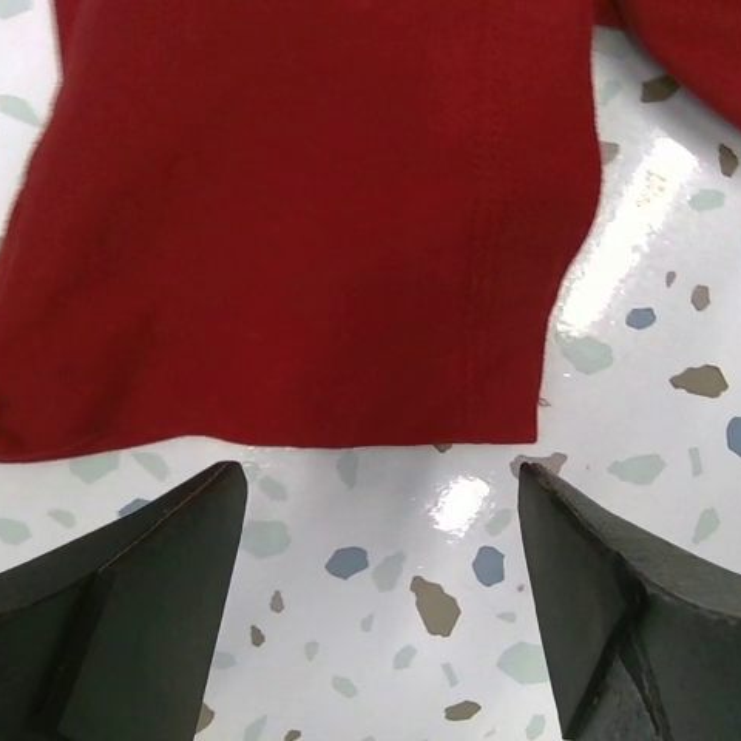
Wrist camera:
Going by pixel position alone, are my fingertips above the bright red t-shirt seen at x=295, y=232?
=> No.
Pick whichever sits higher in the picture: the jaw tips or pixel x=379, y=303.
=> Pixel x=379, y=303.
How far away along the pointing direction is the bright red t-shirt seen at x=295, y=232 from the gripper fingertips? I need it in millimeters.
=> 70 mm.
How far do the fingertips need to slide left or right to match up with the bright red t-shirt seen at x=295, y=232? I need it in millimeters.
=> Left: 26 mm.
